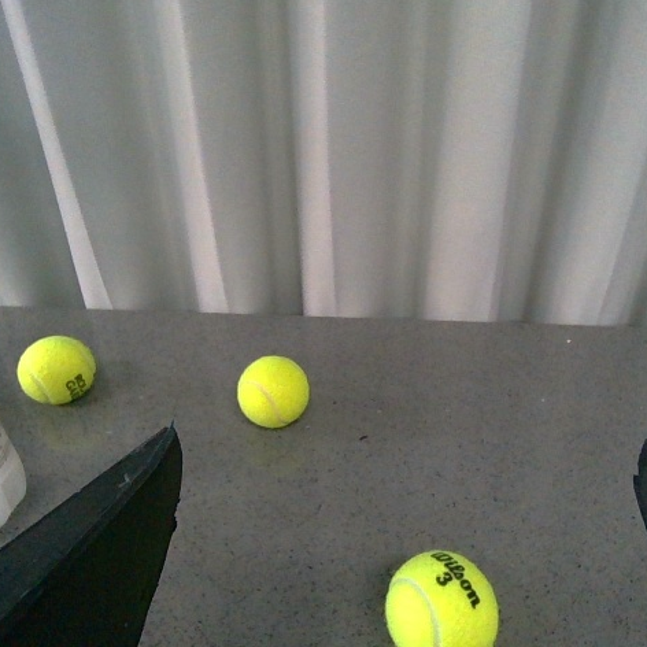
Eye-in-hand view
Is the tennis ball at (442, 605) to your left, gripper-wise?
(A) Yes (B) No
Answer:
B
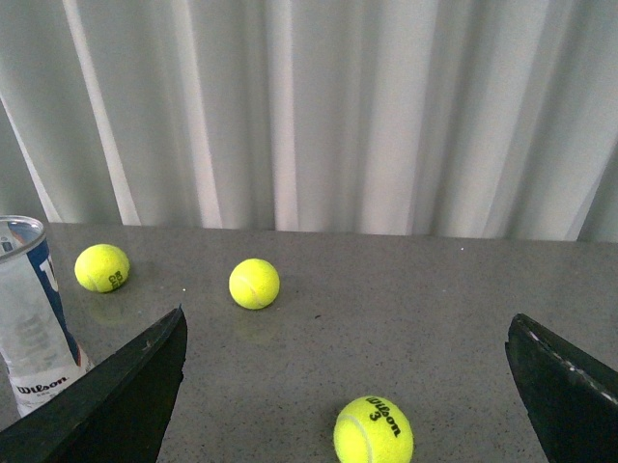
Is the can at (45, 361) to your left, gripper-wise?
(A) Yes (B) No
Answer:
A
